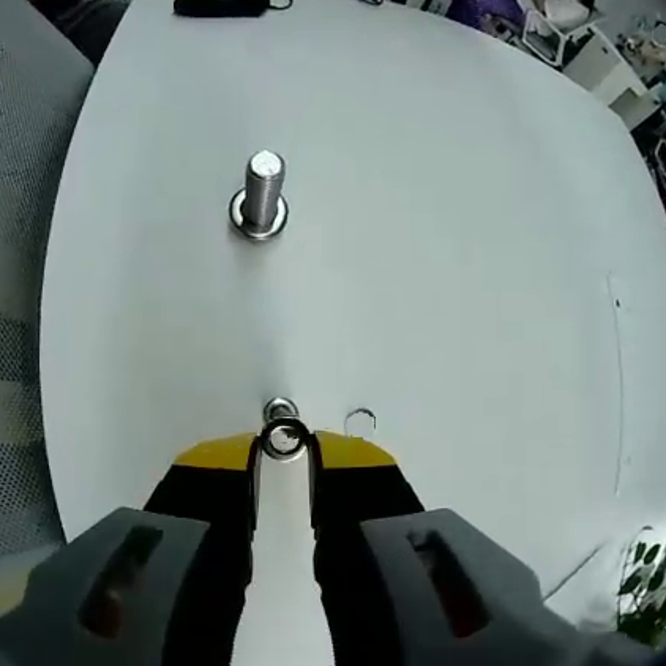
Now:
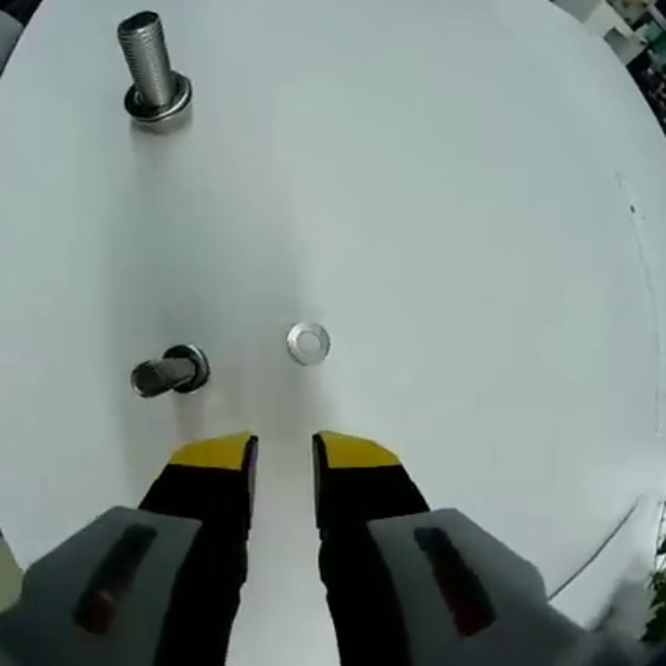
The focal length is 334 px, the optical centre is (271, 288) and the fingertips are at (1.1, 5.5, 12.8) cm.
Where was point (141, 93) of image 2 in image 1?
[247, 210]
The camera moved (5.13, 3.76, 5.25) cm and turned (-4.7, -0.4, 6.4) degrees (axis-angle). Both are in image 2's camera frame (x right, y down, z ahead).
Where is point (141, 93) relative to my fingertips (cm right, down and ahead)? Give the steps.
Match in image 1: (247, 210)
Lens distortion: too large to triangulate
Estimated depth ≈ 13.6 cm
Right of the camera ≈ -6.5 cm
Down from the camera ≈ -9.7 cm
From the fingertips = (right, down, depth) − fingertips = (-6.5, -9.7, 13.6) − (1.1, 5.5, 12.8) = (-7.6, -15.2, 0.8) cm
Would the fingertips close on that exact spot? no
